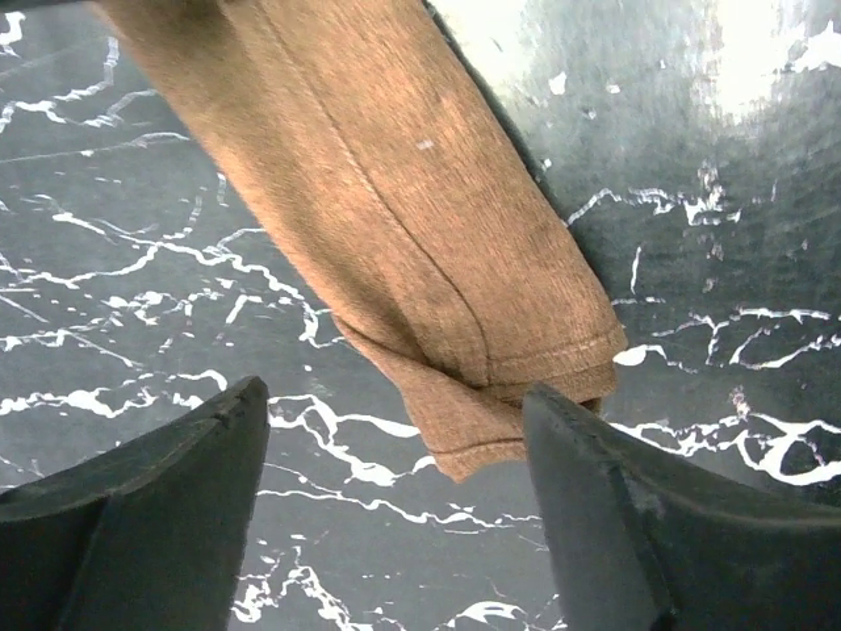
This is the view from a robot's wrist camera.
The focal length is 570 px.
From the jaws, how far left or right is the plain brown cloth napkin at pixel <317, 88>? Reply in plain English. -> 26 mm left, roughly.
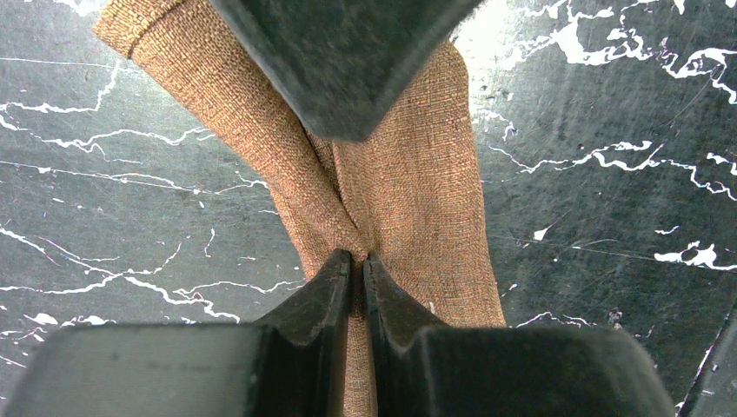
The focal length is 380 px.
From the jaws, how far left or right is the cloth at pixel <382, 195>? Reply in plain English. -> 10 mm right, roughly.
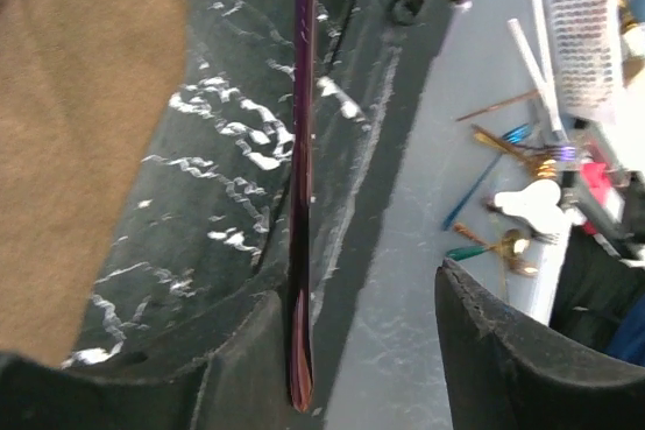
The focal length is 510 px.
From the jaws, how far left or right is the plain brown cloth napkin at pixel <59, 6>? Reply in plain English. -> 155 mm left, roughly.
